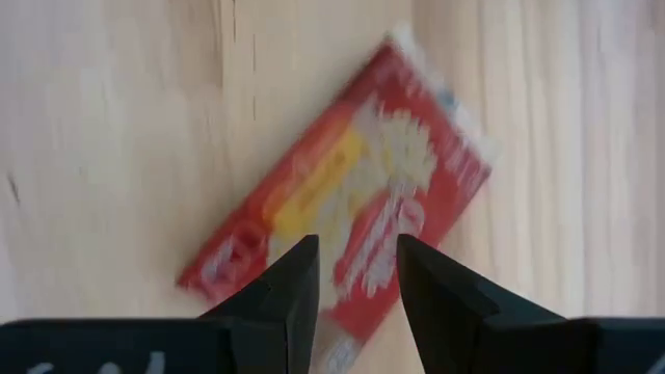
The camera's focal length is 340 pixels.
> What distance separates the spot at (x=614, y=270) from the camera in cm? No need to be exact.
28
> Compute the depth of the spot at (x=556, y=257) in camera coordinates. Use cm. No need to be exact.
25
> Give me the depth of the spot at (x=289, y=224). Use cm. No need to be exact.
16
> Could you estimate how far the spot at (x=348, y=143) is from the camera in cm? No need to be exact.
17
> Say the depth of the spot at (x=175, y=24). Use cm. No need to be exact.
15
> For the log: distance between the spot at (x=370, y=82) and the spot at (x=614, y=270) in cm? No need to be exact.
27
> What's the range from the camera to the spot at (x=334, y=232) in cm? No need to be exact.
17
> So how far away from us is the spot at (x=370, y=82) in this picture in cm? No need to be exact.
17
